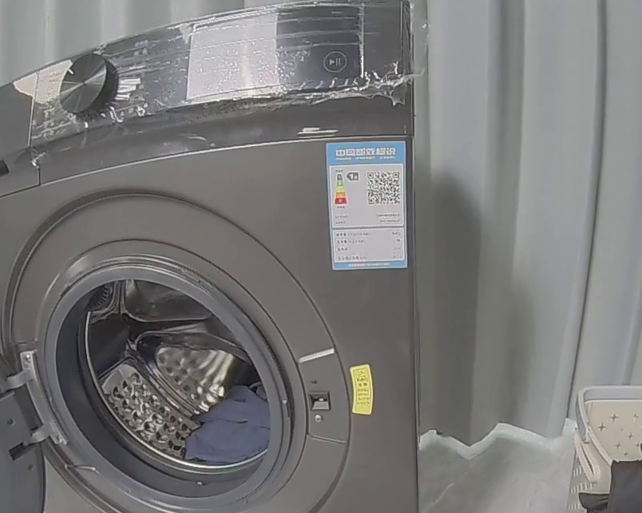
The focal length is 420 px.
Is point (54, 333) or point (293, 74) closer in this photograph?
point (293, 74)

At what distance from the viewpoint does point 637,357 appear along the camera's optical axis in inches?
36.10

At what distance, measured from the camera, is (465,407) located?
0.958m

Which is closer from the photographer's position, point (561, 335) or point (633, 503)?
point (633, 503)

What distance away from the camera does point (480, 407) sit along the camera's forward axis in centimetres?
95.9

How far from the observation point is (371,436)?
0.405m

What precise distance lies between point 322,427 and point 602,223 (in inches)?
34.33

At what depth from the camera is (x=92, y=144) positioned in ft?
1.328

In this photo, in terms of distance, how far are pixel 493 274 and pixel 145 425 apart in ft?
2.628

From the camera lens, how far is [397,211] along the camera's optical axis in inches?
14.31

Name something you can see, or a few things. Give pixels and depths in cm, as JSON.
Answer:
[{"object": "blue cloth", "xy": [227, 429], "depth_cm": 64.6}, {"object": "drum", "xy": [172, 369], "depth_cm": 80.6}]

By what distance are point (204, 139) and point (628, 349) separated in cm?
104.9

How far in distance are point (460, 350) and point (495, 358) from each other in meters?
0.103

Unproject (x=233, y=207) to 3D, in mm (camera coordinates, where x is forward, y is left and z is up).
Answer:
(393, 80, 45)

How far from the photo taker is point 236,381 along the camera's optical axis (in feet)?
2.525

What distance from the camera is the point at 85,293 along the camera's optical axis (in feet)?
1.462

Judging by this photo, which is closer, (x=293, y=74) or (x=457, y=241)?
(x=293, y=74)

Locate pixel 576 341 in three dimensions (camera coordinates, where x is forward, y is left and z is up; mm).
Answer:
(889, -632, -191)
